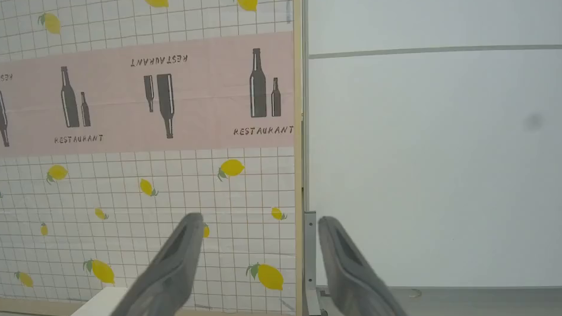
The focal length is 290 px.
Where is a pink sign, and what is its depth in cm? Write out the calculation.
Position in the image: (190, 94)
Opposite edges: (111, 49), (116, 151)
Span in the image = sqrt((116 - 111)^2 + (151 - 49)^2) = 102 px
Actual span ≈ 30.7 cm
Depth = focal length * actual span / span in the image = 290 * 30.7 / 102 = 87.3 cm
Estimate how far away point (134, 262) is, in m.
1.01
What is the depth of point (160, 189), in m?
0.94
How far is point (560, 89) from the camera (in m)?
0.88
